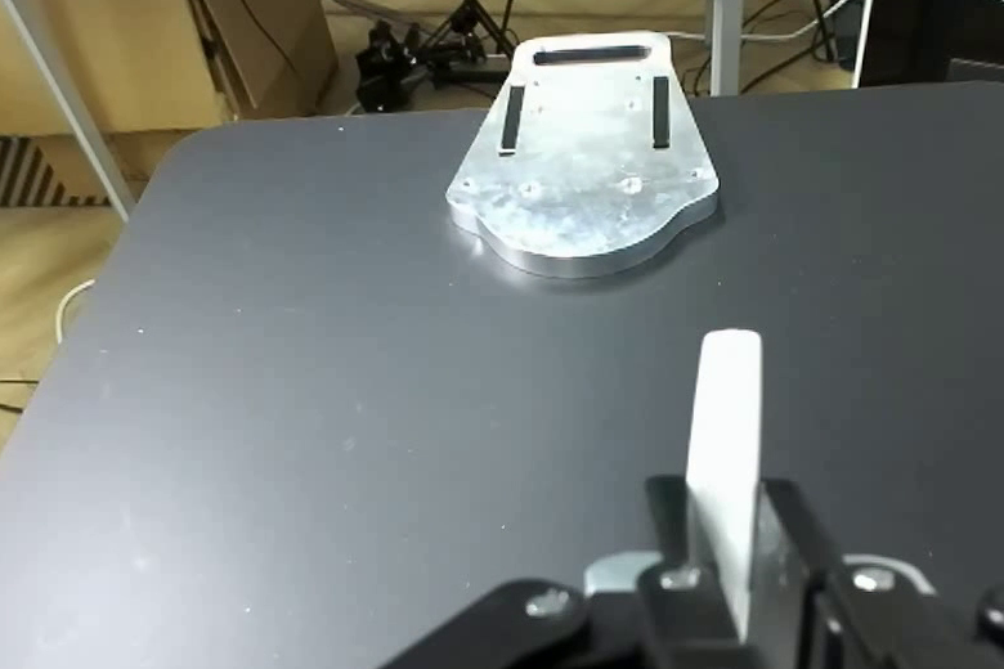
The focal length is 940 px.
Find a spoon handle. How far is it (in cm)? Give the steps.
Position in the image: (727, 436)
Endpoints: (685, 479), (758, 484)
Size in pixels = √((758 - 685)² + (484 - 479)²) = 73 px
True size ≈ 1.3 cm
Depth = focal length × true size / size in pixels = 940 × 1.3 / 73 = 16.7 cm
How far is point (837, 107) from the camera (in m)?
0.738
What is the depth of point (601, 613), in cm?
12.9
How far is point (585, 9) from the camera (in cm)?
269.7
